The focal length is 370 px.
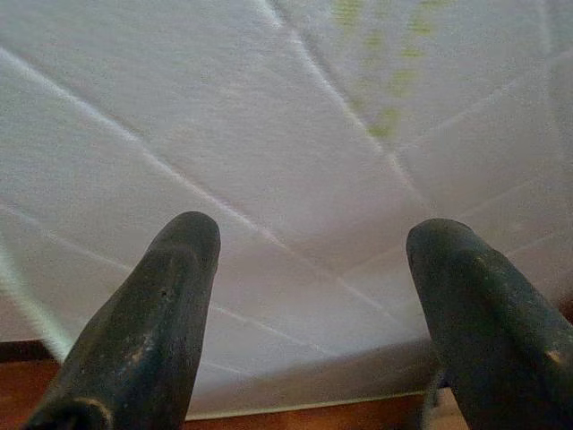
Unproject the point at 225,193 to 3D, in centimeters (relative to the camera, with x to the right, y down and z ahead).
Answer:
(-3.6, -1.2, 20.5)

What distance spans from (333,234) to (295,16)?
0.469 ft

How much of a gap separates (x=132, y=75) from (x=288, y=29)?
0.068 meters

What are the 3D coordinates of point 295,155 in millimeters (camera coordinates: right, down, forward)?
(3, -31, 193)

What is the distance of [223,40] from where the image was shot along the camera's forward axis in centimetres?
14.7

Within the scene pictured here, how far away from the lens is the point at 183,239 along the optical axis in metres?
0.081

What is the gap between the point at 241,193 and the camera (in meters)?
0.206

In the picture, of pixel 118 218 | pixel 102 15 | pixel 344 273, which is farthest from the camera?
pixel 344 273

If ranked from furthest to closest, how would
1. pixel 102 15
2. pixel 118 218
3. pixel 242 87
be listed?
pixel 118 218 → pixel 242 87 → pixel 102 15

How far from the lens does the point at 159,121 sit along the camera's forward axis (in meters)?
0.169

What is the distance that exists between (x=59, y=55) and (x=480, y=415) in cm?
17.7

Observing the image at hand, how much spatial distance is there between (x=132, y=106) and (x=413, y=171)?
0.513 ft

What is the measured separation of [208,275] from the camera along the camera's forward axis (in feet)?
0.274

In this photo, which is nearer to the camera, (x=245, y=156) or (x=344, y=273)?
(x=245, y=156)

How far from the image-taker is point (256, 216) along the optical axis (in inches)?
8.71

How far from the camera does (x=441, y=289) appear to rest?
3.18 inches

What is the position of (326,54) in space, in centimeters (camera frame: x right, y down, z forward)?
(1.6, -7.0, 15.8)

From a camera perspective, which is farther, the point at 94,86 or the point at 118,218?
the point at 118,218

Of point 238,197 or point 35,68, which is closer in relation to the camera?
point 35,68

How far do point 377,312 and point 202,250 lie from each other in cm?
31.7

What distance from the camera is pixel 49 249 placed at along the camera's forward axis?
0.218m

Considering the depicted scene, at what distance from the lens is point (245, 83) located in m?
0.162

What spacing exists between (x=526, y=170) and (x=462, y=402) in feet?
0.700
